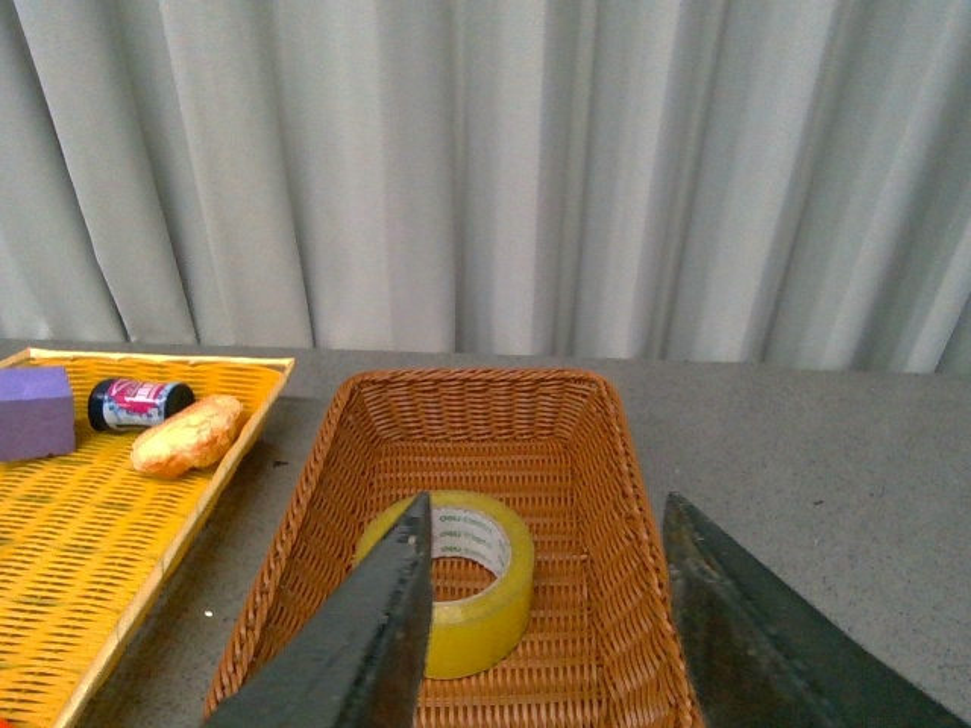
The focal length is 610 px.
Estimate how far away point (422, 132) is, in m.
0.596
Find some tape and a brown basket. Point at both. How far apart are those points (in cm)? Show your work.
Tape: pixel (477, 630), depth ≈ 33.7 cm
Brown basket: pixel (534, 439), depth ≈ 55.5 cm
Offset in the image plane ≈ 9.7 cm
Depth offset = 55.5 − 33.7 = 21.8 cm
Total distance = √(offset in the image plane² + depth offset²) = √(9.7² + 21.8²) = 23.9 cm
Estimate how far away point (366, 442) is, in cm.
52.5
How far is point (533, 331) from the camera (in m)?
0.710
